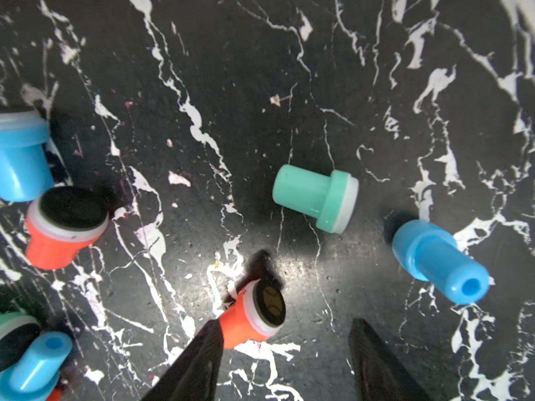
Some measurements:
[request] Give the sideways, vertical and forward/back distances from the fingertips to the blue cap at 426,250.
[reply] right 2.5 in / up 0.9 in / forward 0.8 in
